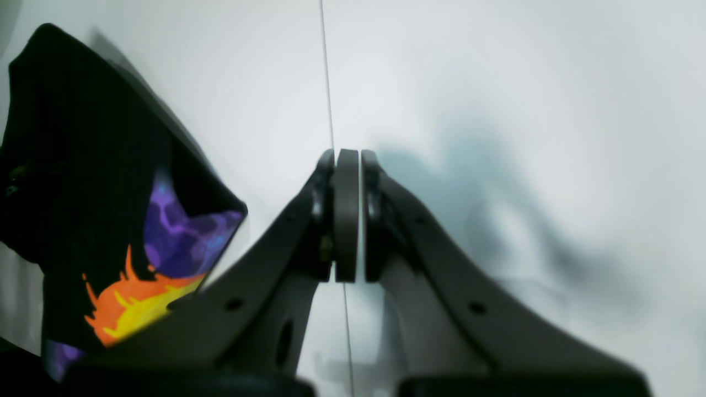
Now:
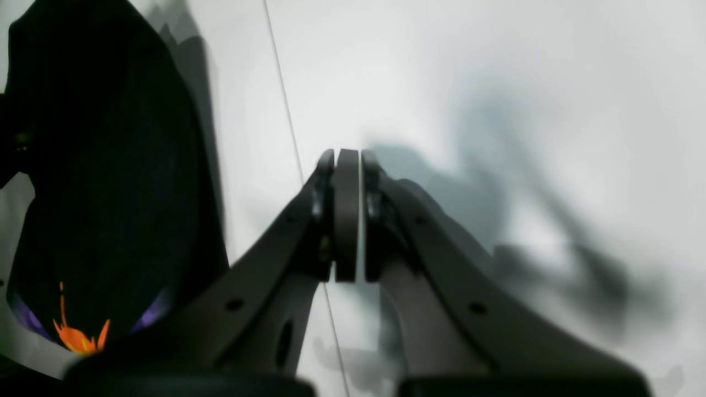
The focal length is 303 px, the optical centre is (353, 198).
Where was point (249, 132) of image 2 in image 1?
[293, 157]
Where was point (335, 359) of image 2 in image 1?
[345, 370]
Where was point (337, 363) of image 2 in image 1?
[346, 375]
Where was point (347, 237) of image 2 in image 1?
on the gripper
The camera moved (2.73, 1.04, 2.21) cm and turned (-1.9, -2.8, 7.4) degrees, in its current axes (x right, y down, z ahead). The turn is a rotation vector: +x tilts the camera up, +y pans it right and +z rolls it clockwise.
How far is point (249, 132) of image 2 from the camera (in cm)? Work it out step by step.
In image 1: (293, 157)
Lens distortion: small
Corrected for the turn = (293, 157) rotated by (1.9, 2.8, -7.4) degrees = (303, 154)
Parallax in x = 303 - 249 = 54 px
Pixels from centre = 303 - 353 = -50 px
Depth = (focal length * move right - pixels from centre * move ahead) / parallax = (303 * 2.73 - (-50) * 2.21) / 54 = (827.19 - (-110.5)) / 54 = 937.69 / 54 = 17.4 cm
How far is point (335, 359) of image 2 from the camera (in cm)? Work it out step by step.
In image 1: (345, 370)
Lens distortion: small
Corrected for the turn = (345, 370) rotated by (1.9, 2.8, -7.4) degrees = (381, 356)
Parallax in x = 381 - 335 = 46 px
Pixels from centre = 381 - 353 = 28 px
Depth = (focal length * move right - pixels from centre * move ahead) / parallax = (303 * 2.73 - 28 * 2.21) / 46 = (827.19 - 61.88) / 46 = 765.31 / 46 = 16.6 cm
